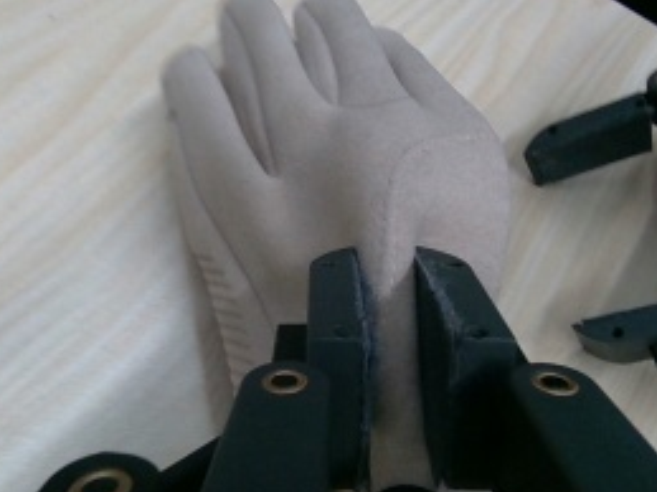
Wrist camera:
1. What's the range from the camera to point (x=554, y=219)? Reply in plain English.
I'd estimate 20.3 cm.
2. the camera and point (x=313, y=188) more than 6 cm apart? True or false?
True
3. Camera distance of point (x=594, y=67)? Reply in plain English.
25.0 cm.
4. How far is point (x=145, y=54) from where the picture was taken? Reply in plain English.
Approximately 20.1 cm.
